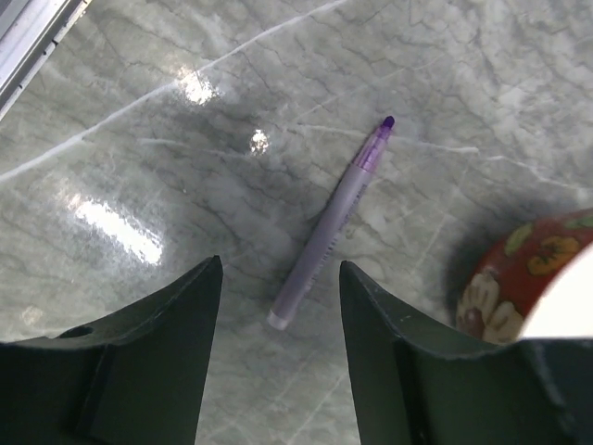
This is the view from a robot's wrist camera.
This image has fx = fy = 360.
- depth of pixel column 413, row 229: 17.6 cm
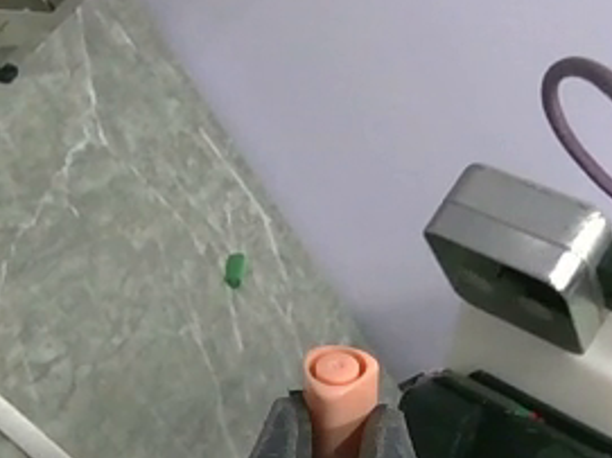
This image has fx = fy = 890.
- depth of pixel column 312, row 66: 83.8 cm
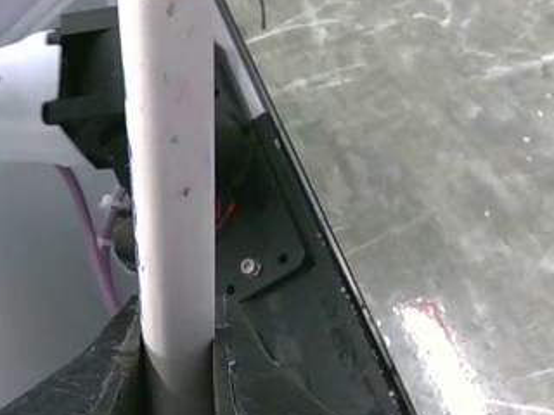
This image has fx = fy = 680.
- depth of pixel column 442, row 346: 36.3 cm
